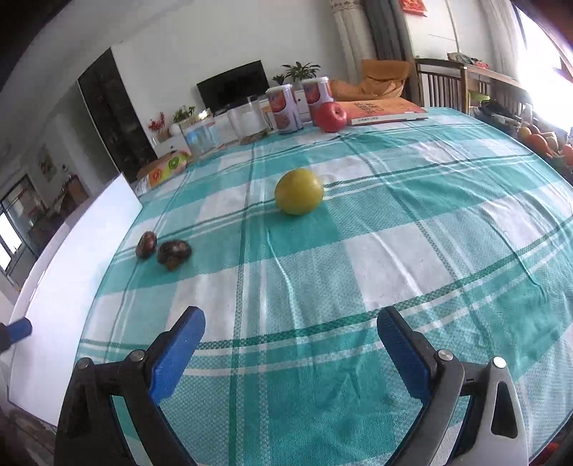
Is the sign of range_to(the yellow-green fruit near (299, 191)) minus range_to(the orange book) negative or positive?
negative
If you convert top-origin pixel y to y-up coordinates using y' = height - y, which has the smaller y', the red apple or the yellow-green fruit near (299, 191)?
the yellow-green fruit
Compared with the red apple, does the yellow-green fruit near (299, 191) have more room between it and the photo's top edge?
yes
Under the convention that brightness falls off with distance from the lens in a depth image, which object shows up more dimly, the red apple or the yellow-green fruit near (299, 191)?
the red apple
